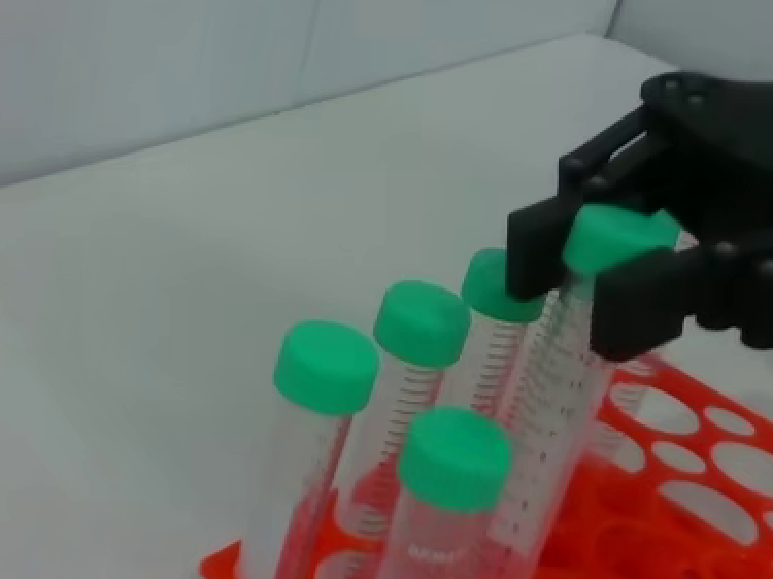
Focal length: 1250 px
real distance the green cap @ <456, 458> to the test tube @ <326, 365>: 3 cm.
grip width for the green cap @ <456, 458>: 2 cm.
the test tube @ <326, 365> depth from viewpoint: 25 cm.
